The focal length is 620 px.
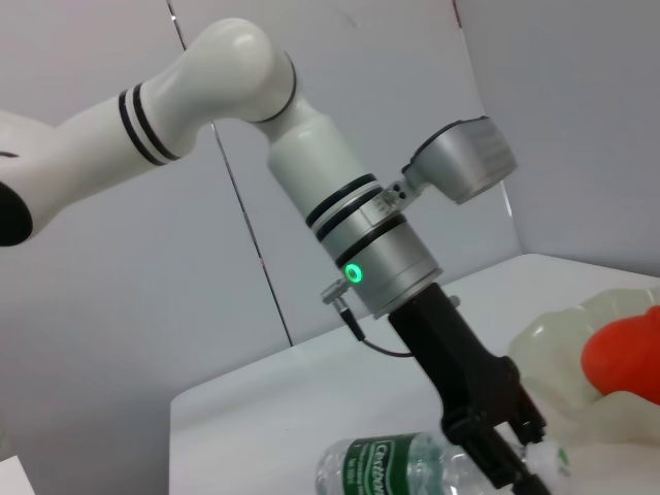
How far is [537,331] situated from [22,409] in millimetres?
691

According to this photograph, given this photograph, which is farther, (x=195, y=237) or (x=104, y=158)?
(x=195, y=237)

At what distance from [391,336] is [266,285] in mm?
206

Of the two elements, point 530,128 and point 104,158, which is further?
point 530,128

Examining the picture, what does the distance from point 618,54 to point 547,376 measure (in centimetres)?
38.2

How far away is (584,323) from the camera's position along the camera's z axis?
0.61 metres

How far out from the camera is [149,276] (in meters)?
0.88

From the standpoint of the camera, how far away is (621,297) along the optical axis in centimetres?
62.0

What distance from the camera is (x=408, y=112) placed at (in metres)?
0.95

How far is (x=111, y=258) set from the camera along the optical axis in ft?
2.84

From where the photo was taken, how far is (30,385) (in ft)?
2.83

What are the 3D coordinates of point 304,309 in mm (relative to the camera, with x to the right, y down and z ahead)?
(-49, 93, 947)

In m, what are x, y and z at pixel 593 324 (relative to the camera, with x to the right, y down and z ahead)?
(0.248, 0.073, 0.608)

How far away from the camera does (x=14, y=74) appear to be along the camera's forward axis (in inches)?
31.49

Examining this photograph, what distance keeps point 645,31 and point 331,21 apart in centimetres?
41.7

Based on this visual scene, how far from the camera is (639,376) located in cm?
47.0
